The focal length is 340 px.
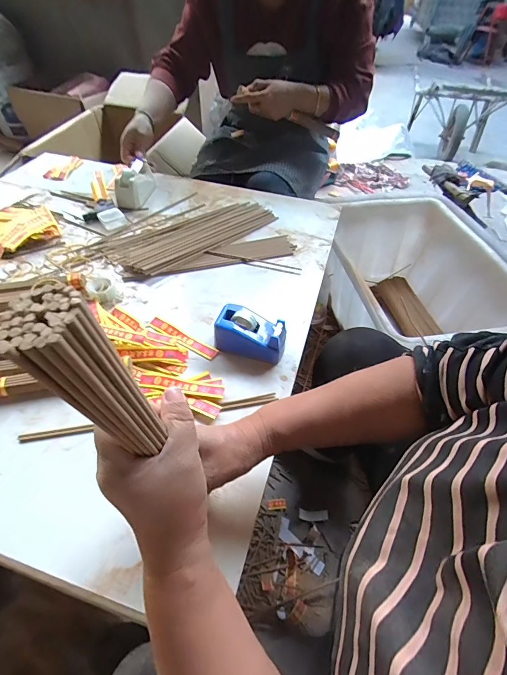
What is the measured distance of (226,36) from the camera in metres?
0.88

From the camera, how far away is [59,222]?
0.71 m

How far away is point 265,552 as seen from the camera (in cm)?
71.1

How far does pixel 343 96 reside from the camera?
2.777ft

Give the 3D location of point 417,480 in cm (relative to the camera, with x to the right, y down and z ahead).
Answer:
(11.4, 10.0, 23.9)

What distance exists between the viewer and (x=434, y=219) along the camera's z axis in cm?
101.5

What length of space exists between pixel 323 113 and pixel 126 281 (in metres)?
0.68

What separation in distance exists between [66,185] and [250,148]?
0.49 m

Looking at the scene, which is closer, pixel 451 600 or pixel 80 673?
pixel 451 600

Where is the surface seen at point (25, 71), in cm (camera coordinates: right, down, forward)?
(-117.3, -136.7, 176.2)

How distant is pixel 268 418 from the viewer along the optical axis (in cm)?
33.3

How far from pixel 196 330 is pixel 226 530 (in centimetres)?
28.0

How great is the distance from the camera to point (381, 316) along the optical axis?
2.354 feet

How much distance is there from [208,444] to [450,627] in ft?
0.65

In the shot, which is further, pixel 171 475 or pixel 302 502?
pixel 302 502

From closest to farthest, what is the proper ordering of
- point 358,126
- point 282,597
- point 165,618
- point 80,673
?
point 165,618, point 80,673, point 282,597, point 358,126

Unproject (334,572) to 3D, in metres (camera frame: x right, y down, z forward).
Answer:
(0.163, 0.475, 0.694)

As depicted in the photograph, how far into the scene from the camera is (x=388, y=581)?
0.22 m

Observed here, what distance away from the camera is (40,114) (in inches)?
67.00

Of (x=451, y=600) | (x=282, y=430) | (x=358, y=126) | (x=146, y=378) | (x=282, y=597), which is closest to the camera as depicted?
(x=451, y=600)

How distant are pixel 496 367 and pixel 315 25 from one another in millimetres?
905

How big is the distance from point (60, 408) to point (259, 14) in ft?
3.19
